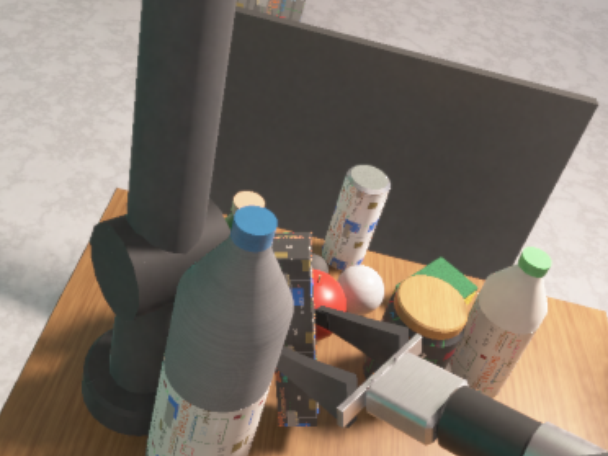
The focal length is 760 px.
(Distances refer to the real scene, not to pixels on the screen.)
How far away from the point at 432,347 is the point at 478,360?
9.2cm

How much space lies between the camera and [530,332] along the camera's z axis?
80.1 centimetres

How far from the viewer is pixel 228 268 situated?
535 mm

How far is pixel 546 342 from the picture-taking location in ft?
3.14

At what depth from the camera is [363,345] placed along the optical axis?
721mm

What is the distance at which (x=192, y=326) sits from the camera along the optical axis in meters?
0.55

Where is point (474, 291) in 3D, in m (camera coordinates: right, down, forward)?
(0.209, 0.077, 0.958)

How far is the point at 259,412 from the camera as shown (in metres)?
0.64

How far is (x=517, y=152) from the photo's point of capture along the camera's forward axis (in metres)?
1.28

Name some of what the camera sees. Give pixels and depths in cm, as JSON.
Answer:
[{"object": "bottle", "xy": [502, 322], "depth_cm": 79.3}, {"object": "can", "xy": [355, 216], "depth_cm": 90.3}]

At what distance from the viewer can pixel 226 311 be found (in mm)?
540

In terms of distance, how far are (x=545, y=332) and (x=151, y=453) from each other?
1.712 ft

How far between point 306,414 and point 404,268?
30.2 cm

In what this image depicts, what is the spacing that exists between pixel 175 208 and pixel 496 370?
16.58 inches

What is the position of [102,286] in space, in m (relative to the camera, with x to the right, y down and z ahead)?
(-0.172, 0.050, 0.661)
